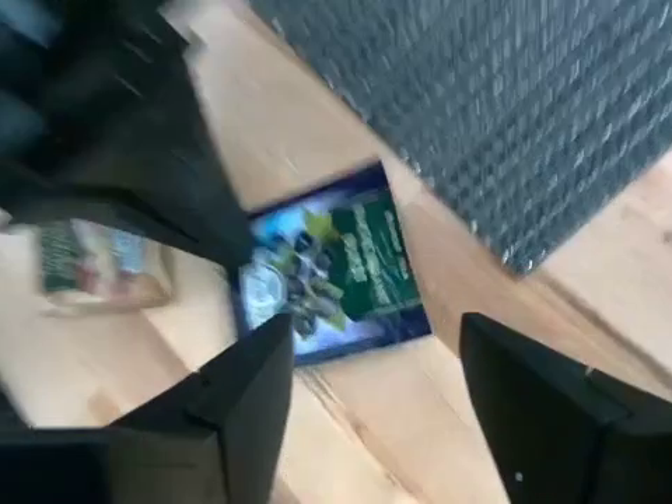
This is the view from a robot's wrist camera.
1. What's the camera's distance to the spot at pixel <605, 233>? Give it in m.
~0.143 m
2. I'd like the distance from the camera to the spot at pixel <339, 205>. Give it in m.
~0.170 m
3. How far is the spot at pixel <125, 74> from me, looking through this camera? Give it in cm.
~13.6 cm
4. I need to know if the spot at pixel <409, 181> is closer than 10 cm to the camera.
no
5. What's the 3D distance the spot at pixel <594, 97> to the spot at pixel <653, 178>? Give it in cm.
~3.1 cm
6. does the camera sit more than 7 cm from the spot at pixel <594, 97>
yes
